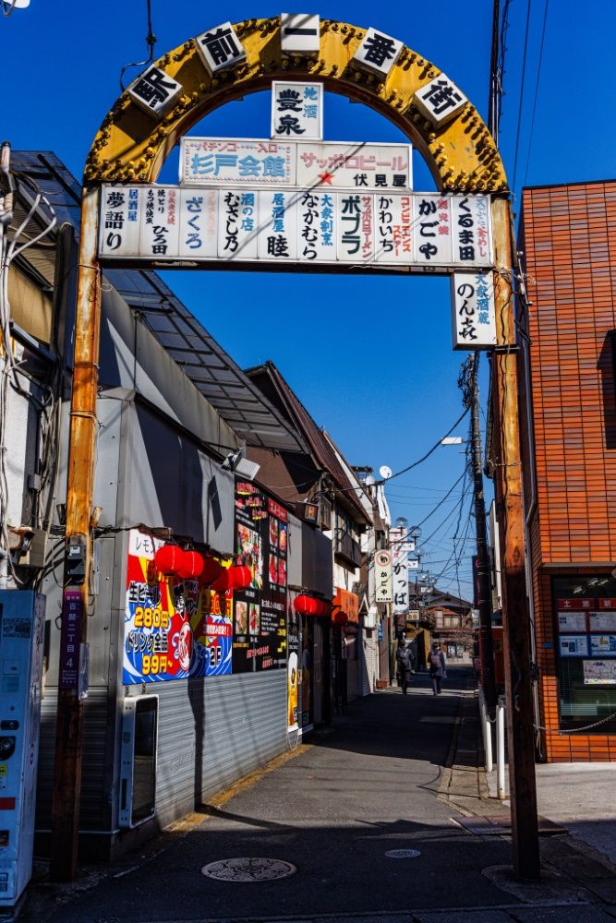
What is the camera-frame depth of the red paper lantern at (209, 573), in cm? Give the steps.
Edges: (213, 557), (206, 586)
Physical span across the view ≈ 40.0 cm
Span in the image = √((213 - 206)² + (586 - 557)²) = 30 px
Focal length ≈ 830 px
Depth = focal length · physical span / span in the image = 830 · 40.0 / 30 = 1106.7 cm
